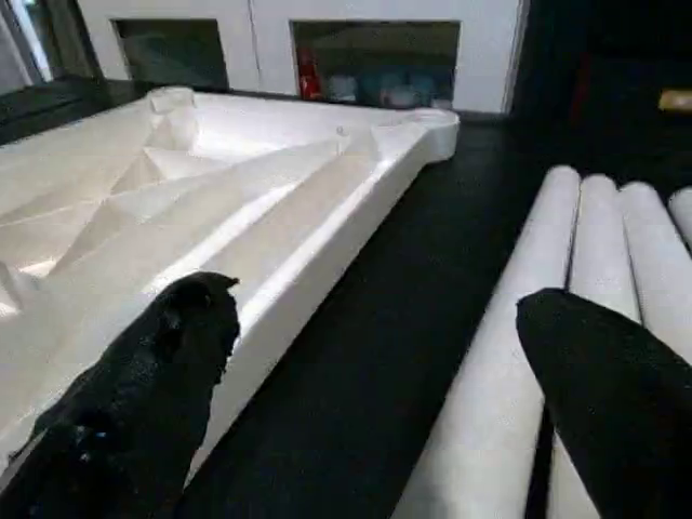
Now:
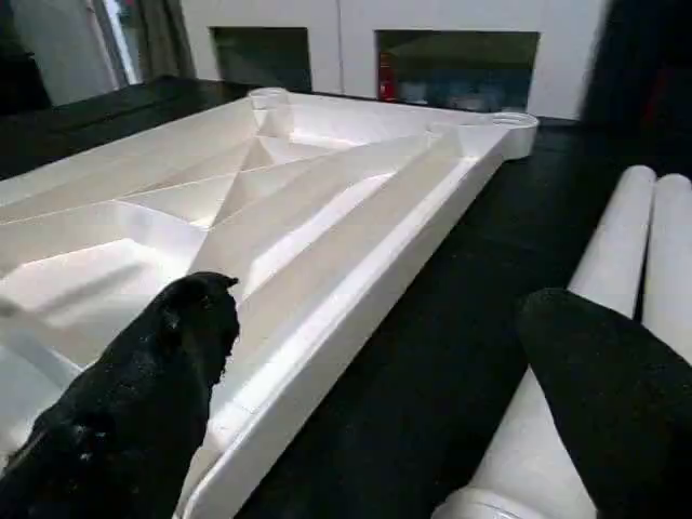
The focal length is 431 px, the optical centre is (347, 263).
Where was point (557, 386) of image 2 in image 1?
on the gripper
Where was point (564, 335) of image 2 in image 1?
on the gripper
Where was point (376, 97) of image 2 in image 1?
[297, 94]
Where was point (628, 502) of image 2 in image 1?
on the gripper
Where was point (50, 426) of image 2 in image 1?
on the gripper
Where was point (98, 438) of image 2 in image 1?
on the gripper
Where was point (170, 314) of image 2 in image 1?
on the gripper
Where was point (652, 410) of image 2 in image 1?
on the gripper
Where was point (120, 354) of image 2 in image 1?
on the gripper
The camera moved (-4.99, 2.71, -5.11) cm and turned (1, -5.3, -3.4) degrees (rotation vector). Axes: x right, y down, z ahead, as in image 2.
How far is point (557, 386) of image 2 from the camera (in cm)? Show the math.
In image 1: it moves with the camera, so can't triangulate
Depth by eye ≈ 7.9 cm
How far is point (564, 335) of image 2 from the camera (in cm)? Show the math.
In image 1: it moves with the camera, so can't triangulate
Depth by eye ≈ 7.8 cm
